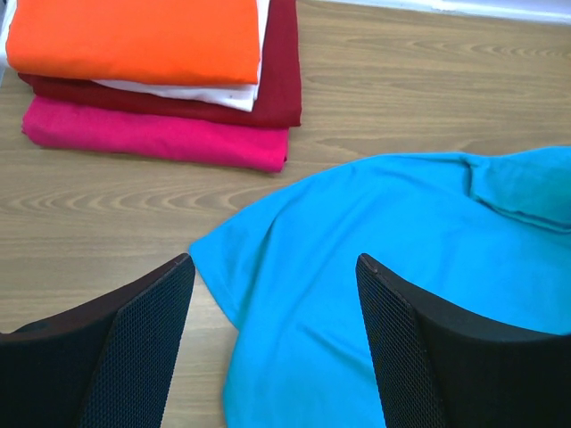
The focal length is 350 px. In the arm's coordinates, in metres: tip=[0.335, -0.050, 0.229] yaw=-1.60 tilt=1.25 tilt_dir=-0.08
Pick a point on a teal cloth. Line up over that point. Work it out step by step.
Teal cloth: pixel (473, 227)
Where the gripper would land: (252, 312)
Error right in the image ≈ 0.256 m
Error up in the image ≈ 0.099 m
Image right, in the arm's axes = (cos(yaw), sin(yaw)) = (cos(-1.60), sin(-1.60)) = (-0.029, -1.000)
Image up, in the arm's axes = (-sin(yaw), cos(yaw)) = (1.000, -0.029)
Move = error right * image right + error up * image up = 0.256 * (-0.029, -1.000) + 0.099 * (1.000, -0.029) = (0.092, -0.259) m
Target = tip + move = (0.335, -0.050) + (0.092, -0.259) = (0.427, -0.309) m
Distance to move = sqrt(0.092^2 + (-0.259)^2) = 0.275 m
Lined up before moving (within 0.02 m)? 0.275 >= 0.02, so no
